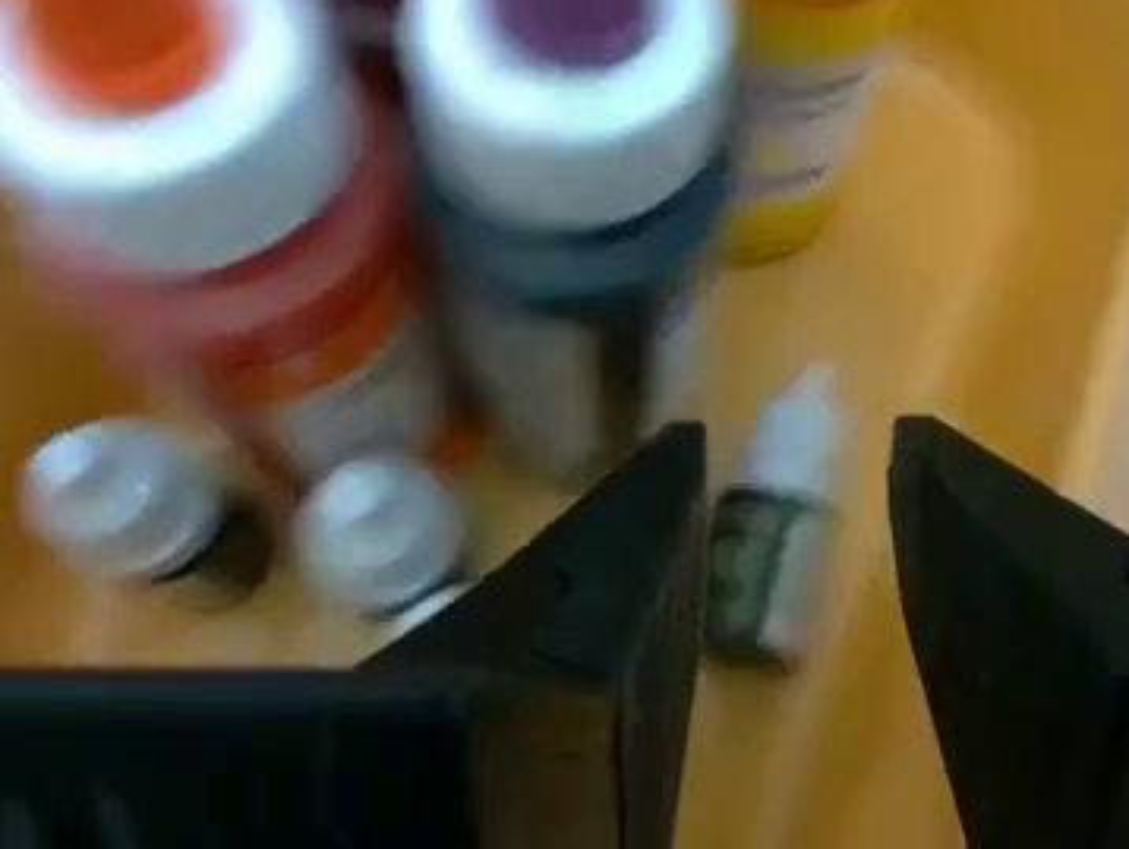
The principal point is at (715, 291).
Assuming the axes x right, y down, z forward, what is the location of the white-capped vial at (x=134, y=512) in cm relative to the camera? Answer: -7.0, 2.7, 12.3
